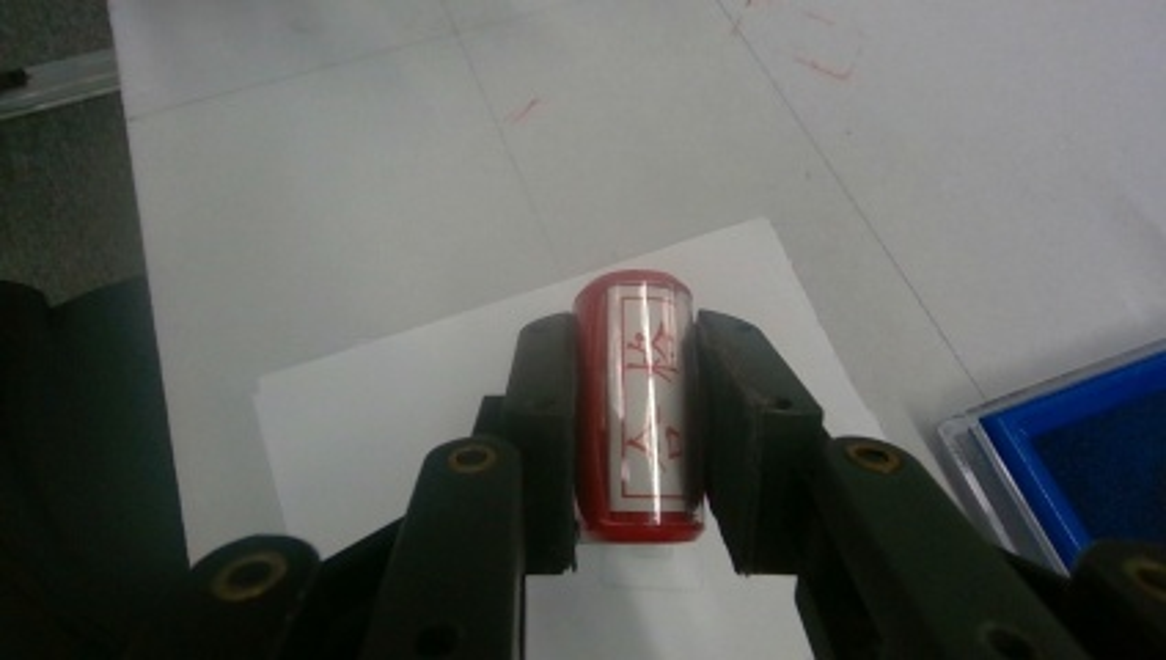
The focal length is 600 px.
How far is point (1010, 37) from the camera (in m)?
0.208
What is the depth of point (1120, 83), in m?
0.201
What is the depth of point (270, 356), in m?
0.156
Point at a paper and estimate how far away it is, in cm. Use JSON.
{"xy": [367, 405], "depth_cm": 15.0}
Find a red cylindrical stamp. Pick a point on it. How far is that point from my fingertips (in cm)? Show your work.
Where the fingertips would meet: at (628, 375), depth ≈ 11.2 cm
Red cylindrical stamp: at (636, 479), depth ≈ 8.8 cm
Ahead = object depth - fingertip depth = 8.8 - 11.2 = -2.4 cm
Right of the fingertips ≈ -0.1 cm
Down from the fingertips ≈ 1.4 cm
Total distance = √(ahead² + right² + down²) = √((-2.4)² + (-0.1)² + 1.4²) = 2.8 cm
